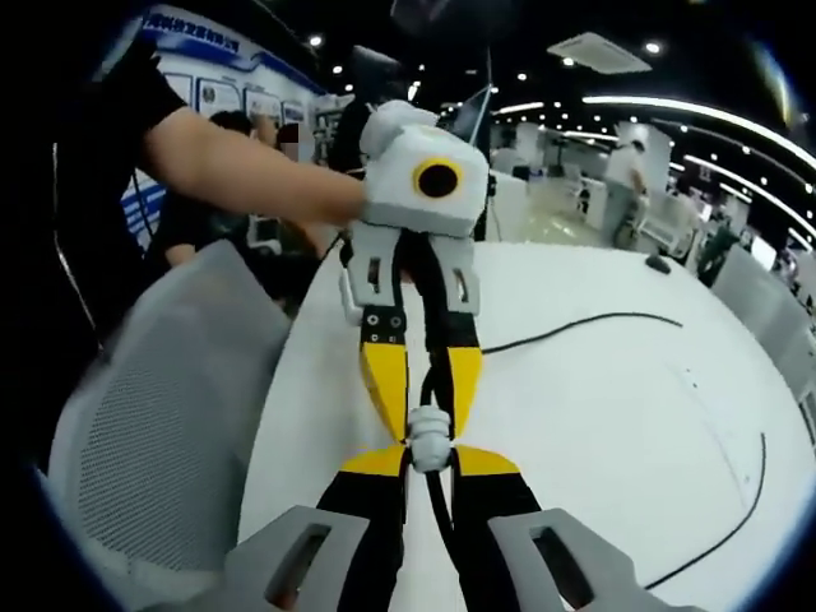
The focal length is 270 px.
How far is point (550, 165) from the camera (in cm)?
451.1
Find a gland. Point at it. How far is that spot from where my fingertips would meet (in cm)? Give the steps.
Where the fingertips would meet: at (425, 439), depth ≈ 12.5 cm
Gland: at (430, 439), depth ≈ 11.0 cm
Forward = object depth − fingertip depth = 11.0 − 12.5 = -1.5 cm
Right of the fingertips ≈ 0.2 cm
Down from the fingertips ≈ -0.7 cm
Distance = √(forward² + right² + down²) = √((-1.5)² + 0.2² + (-0.7)²) = 1.7 cm
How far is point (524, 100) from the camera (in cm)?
385.2
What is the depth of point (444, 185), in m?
0.143
